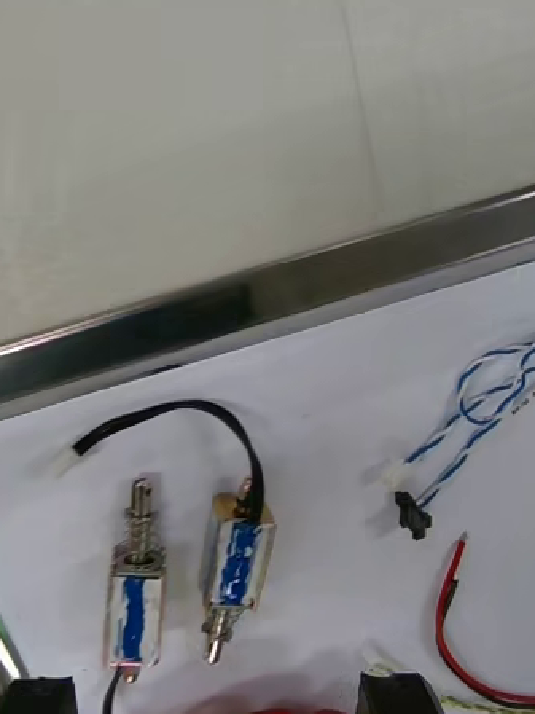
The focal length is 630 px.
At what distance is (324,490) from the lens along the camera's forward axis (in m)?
0.18

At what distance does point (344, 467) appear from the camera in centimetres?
18.4

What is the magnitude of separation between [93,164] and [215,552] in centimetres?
10.7

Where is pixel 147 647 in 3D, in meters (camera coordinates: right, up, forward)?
(-0.033, -0.081, 0.167)

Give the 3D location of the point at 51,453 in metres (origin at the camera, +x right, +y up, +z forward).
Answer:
(-0.058, -0.026, 0.163)

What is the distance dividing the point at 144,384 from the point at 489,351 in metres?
0.10

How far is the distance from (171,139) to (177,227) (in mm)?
20

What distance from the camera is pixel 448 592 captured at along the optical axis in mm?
202

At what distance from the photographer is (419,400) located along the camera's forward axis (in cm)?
18.4

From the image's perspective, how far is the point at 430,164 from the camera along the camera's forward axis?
0.553 feet

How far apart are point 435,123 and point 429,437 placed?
0.09 m

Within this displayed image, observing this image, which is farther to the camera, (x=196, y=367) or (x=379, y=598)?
(x=379, y=598)

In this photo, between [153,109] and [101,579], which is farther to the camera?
[101,579]

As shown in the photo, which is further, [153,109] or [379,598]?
[379,598]

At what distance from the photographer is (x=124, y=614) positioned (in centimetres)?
16.5

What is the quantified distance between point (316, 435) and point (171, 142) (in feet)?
0.28

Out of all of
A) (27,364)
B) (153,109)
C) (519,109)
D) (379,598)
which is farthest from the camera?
(379,598)

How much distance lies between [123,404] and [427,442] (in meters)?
0.09

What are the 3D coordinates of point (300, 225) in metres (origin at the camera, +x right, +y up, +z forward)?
(0.008, 0.034, 0.164)

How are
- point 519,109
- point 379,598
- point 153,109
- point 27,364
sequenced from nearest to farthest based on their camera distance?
point 27,364 → point 153,109 → point 519,109 → point 379,598

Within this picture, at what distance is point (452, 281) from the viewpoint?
0.581 ft

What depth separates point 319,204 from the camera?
164mm

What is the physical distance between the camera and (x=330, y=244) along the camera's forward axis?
167 millimetres
